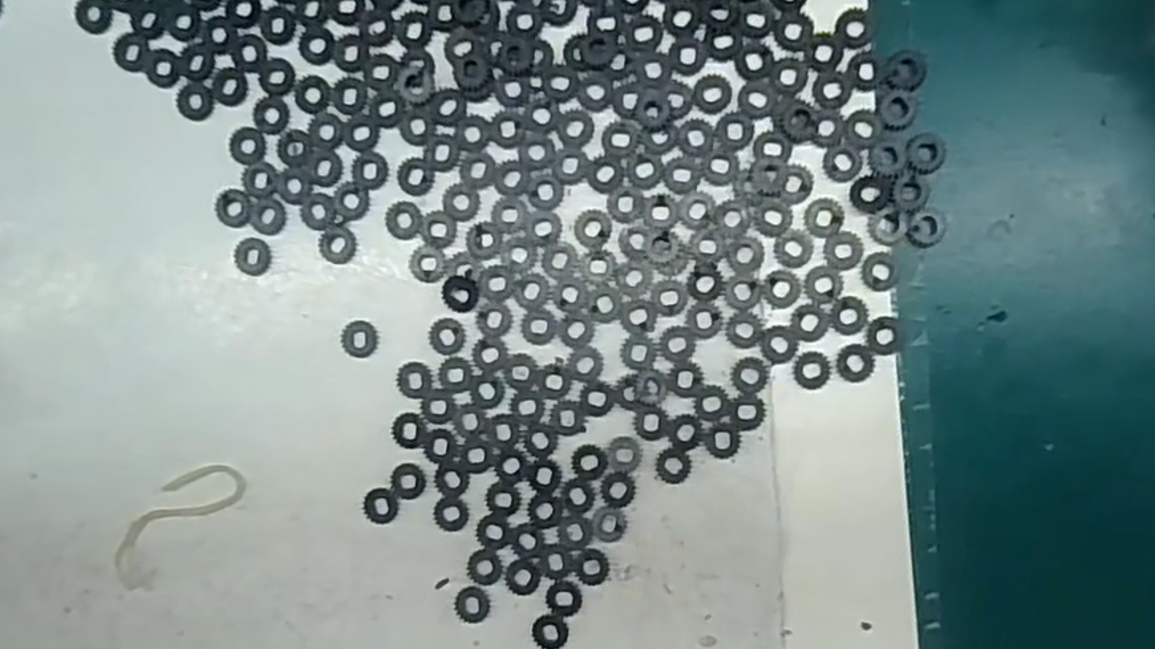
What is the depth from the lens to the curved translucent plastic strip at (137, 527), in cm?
24.1
